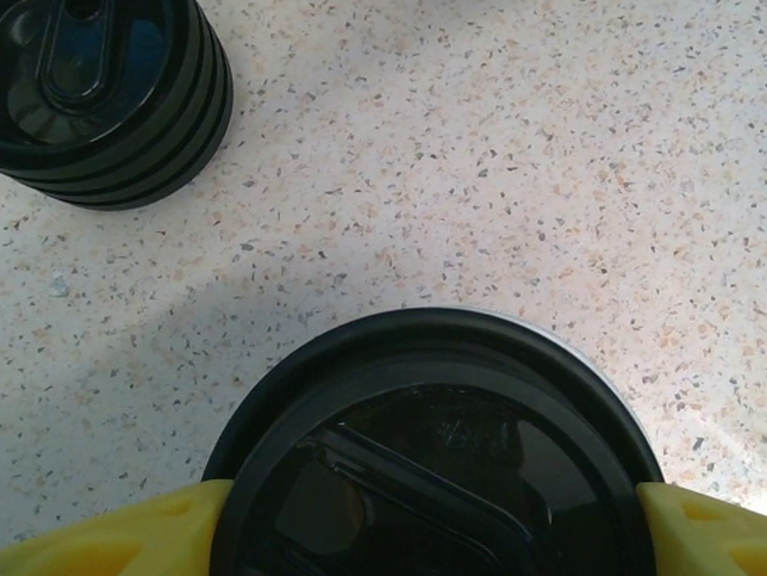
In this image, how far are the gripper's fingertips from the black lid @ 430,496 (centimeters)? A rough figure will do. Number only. 1
